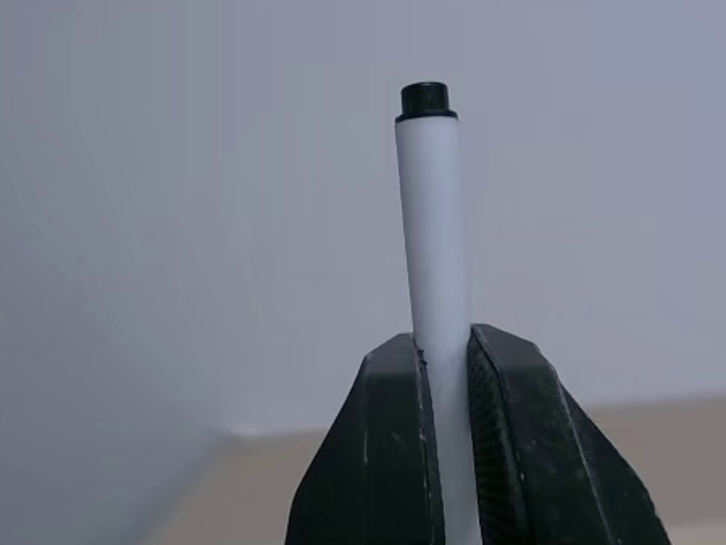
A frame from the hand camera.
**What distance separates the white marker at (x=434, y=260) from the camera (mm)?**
Around 89 millimeters.

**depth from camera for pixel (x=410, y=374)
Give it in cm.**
Around 7.8 centimeters.

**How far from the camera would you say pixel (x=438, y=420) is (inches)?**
Around 3.4 inches.

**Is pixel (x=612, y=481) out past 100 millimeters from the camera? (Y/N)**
N.

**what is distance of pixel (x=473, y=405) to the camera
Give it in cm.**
Around 8.2 centimeters.

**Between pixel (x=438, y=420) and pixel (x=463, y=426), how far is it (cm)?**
Around 0.4 centimeters.

